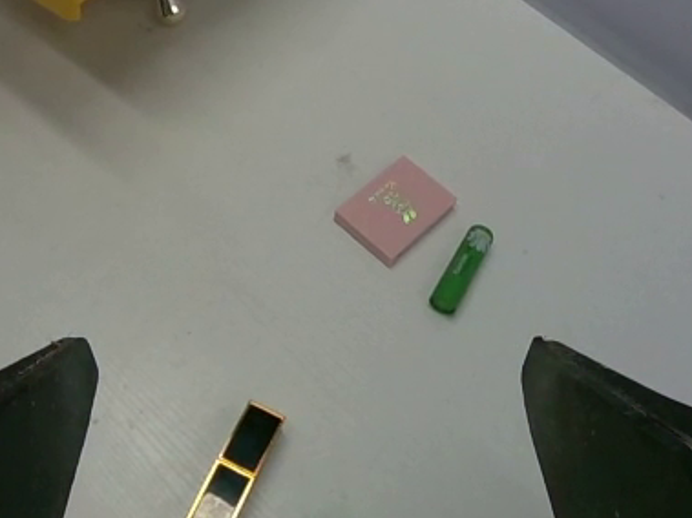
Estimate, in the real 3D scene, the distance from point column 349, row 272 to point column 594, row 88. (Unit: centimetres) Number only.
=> 28.2
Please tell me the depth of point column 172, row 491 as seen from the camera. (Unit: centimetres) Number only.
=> 38.5
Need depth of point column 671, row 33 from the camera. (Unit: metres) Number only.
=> 0.611
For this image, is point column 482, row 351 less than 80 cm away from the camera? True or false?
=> True.
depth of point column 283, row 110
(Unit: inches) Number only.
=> 21.0
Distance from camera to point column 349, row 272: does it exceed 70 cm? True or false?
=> False.
